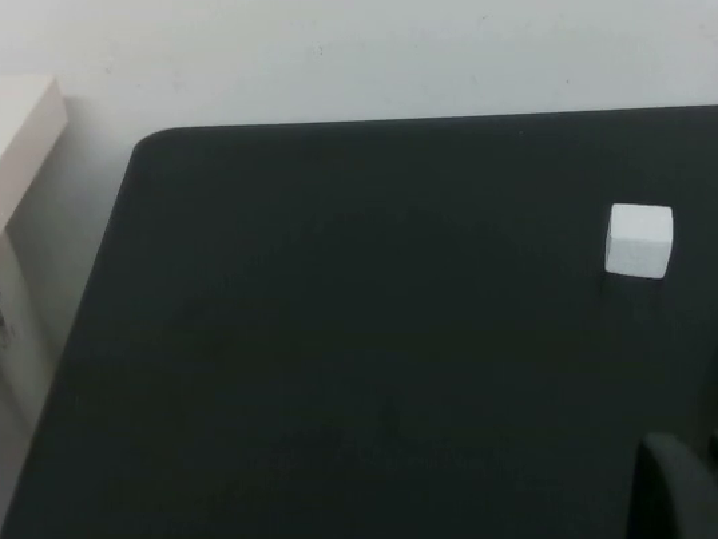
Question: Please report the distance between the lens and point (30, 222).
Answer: It's about 69.9 cm away.

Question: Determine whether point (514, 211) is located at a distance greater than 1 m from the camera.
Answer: no

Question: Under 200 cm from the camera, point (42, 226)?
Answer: yes

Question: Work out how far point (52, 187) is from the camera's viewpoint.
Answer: It's about 68.0 cm away.

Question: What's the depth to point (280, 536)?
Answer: Maybe 35.0 cm.

